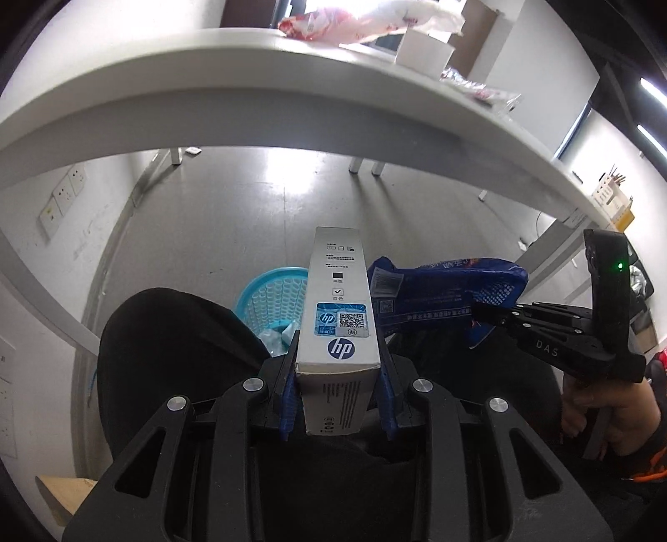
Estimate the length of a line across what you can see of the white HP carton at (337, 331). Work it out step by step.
Physical span ≈ 3.2 cm
Edges: (300, 331), (375, 331)
Apparent span = 375 − 300 = 75 px
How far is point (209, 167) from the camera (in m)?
1.13
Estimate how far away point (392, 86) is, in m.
0.10
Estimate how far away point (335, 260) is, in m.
0.15
